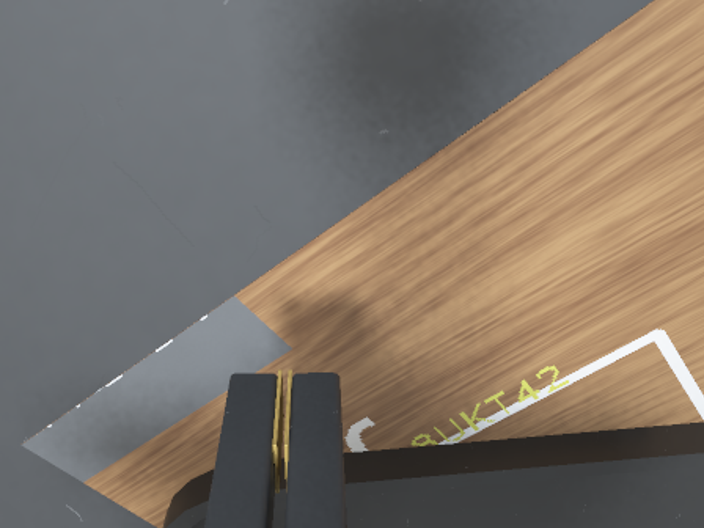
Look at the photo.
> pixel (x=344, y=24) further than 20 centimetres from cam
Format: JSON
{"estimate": false}
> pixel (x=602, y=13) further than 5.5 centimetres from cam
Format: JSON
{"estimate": true}
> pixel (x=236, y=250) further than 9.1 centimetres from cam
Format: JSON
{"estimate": true}
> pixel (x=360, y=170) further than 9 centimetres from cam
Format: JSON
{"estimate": true}
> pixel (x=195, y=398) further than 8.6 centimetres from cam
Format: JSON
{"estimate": true}
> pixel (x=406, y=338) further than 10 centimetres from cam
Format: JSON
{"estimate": true}
